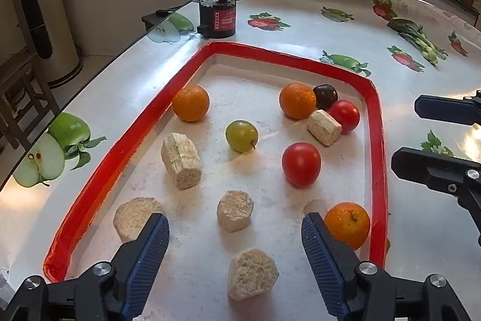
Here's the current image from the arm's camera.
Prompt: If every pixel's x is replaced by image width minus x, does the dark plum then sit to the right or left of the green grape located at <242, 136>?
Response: Left

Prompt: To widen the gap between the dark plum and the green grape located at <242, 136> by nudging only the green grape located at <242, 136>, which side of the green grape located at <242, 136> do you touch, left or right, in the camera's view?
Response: Right

